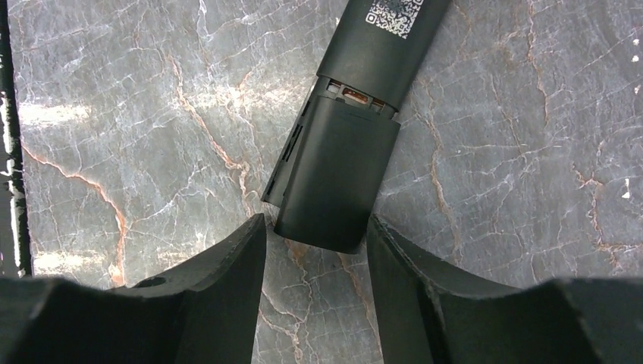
1. Find the distance between the surface at <309, 85> and the camera.
(1) 15.2 cm
(2) 8.6 cm
1
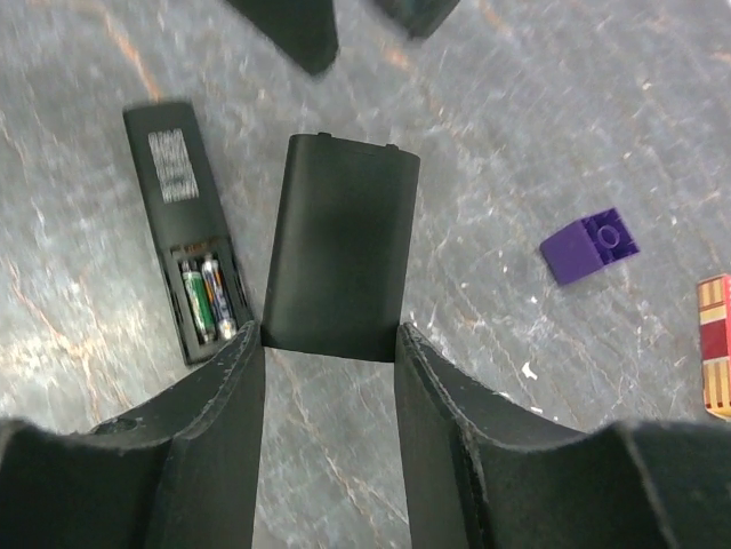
2. Find the distance between the surface at <197, 452> and the camera.
(1) 12.4 cm
(2) 6.3 cm
2
